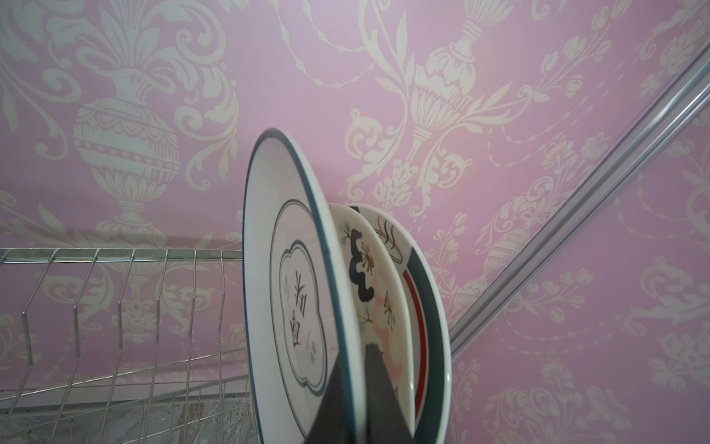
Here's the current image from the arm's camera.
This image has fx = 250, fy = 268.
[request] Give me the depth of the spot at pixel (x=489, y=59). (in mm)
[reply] Approximately 269 mm.
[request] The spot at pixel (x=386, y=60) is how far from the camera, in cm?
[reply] It's 24.8 cm away.
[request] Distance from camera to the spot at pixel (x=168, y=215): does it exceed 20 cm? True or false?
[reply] true
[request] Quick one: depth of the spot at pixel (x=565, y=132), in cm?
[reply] I'd estimate 34.5 cm.
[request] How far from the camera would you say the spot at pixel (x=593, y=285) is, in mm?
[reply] The camera is 397 mm from the spot at pixel (x=593, y=285).
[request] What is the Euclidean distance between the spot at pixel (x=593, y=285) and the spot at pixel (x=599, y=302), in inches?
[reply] I get 0.9 in.
